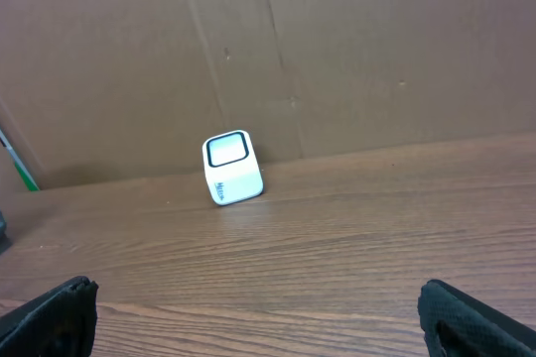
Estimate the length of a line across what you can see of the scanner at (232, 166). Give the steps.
Real span: about 9.3 cm
Edges: (204, 176), (257, 159)
Apparent span = sqrt((257 - 204)^2 + (176 - 159)^2) = 56 px
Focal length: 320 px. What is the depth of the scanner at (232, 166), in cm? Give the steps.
Distance from the camera = focal length * real span / apparent span = 320 * 9.3 / 56 = 53.1 cm
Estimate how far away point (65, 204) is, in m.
0.76
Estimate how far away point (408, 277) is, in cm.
31.9
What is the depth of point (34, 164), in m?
0.92
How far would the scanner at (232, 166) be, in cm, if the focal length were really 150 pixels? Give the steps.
Distance from the camera = focal length * real span / apparent span = 150 * 9.3 / 56 = 24.9 cm
